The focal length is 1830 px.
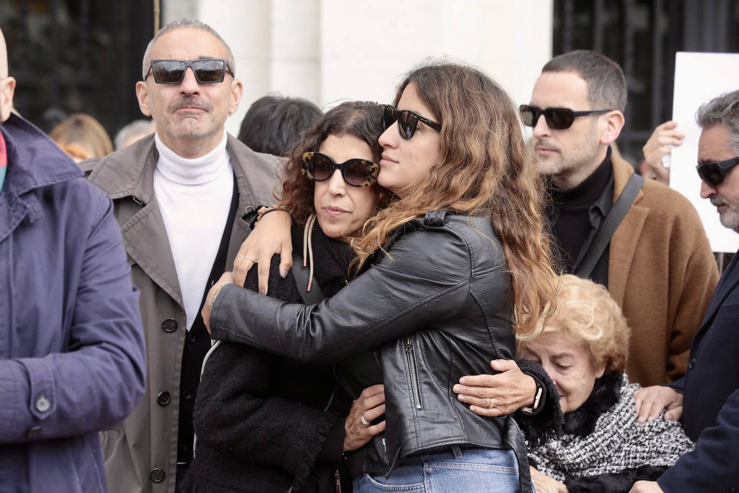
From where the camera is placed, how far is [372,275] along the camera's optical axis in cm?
455

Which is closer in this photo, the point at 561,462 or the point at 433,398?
the point at 433,398

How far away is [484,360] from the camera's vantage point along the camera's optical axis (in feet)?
15.6

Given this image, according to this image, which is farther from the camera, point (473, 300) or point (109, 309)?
point (473, 300)

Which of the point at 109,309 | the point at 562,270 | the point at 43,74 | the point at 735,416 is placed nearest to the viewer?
the point at 109,309

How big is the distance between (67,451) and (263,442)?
1.09 meters

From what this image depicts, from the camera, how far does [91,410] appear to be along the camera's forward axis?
3.51m

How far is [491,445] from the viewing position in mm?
4687

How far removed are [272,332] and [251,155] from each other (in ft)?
7.83

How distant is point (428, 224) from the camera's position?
183 inches

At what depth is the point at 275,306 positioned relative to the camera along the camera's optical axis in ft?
15.0

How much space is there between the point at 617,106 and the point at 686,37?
25.3 feet

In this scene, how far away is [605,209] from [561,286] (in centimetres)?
158

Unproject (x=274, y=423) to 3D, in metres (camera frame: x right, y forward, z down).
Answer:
(-0.24, 4.66, 0.45)

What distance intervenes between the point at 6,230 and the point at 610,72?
5041 millimetres

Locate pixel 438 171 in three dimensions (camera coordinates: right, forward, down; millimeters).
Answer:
(184, 4902, -201)

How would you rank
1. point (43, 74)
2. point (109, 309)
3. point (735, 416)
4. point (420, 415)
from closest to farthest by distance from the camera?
point (109, 309)
point (420, 415)
point (735, 416)
point (43, 74)

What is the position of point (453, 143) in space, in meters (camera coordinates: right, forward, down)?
(0.22, 4.87, -0.27)

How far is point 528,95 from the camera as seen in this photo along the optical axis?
12.1 meters

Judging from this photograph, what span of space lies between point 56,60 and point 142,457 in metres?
10.2

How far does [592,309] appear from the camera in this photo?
6215 millimetres

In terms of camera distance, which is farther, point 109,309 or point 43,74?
point 43,74

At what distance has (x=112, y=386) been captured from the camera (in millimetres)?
3584
